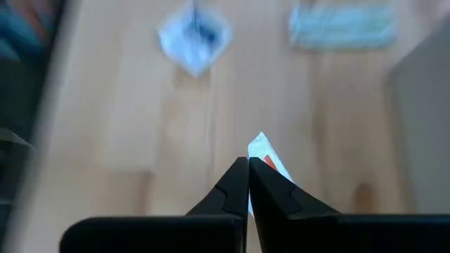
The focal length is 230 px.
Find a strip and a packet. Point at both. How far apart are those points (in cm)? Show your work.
Strip: pixel (340, 25), depth ≈ 20.0 cm
Packet: pixel (193, 35), depth ≈ 20.1 cm
Offset in the image plane ≈ 13.1 cm
Depth offset = 20.1 - 20.0 = 0.1 cm
Distance = √(offset in the image plane² + depth offset²) = √(13.1² + 0.1²) = 13.1 cm
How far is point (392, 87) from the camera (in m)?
0.18
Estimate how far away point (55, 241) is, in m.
0.16
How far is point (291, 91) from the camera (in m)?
0.19
